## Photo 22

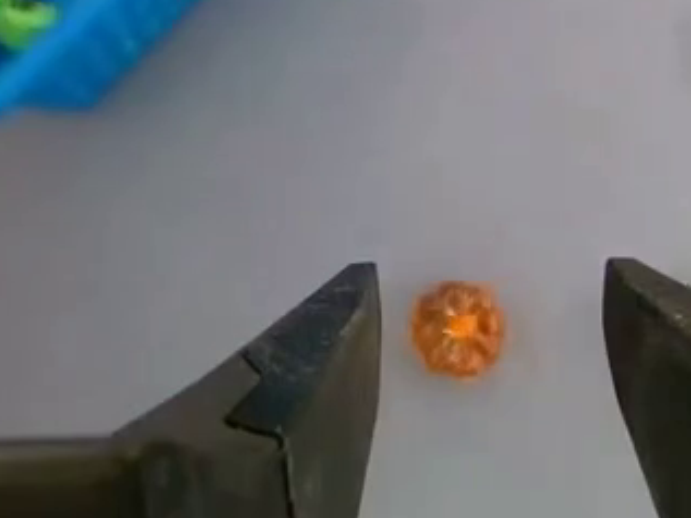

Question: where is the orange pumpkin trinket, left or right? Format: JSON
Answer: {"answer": "right"}

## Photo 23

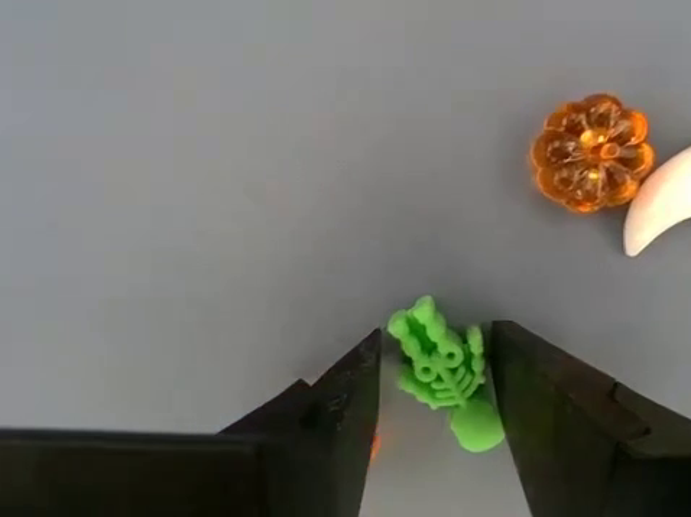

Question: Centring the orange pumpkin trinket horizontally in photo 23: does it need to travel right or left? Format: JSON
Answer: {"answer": "left"}

